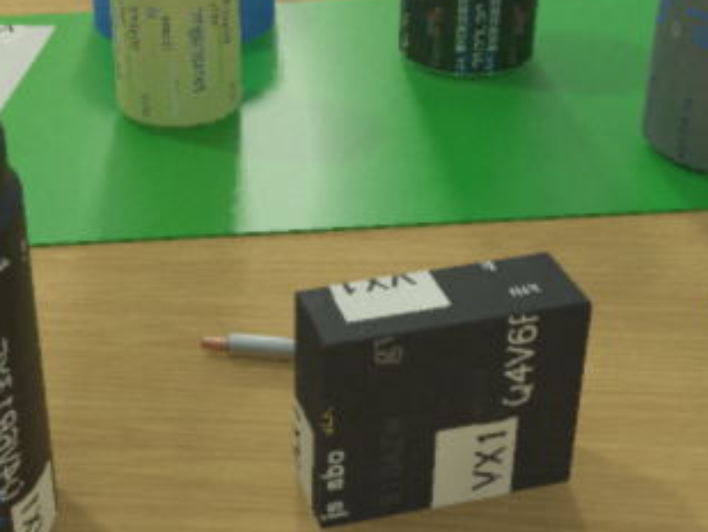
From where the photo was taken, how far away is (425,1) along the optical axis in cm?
71.0

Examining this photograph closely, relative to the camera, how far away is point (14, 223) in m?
0.367

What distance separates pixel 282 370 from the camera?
51.2 centimetres

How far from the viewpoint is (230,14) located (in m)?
0.649

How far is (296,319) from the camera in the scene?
42.9cm

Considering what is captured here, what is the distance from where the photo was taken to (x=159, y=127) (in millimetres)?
666

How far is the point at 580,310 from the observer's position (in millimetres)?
426

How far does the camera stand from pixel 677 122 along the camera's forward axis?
635mm

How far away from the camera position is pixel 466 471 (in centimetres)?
44.8
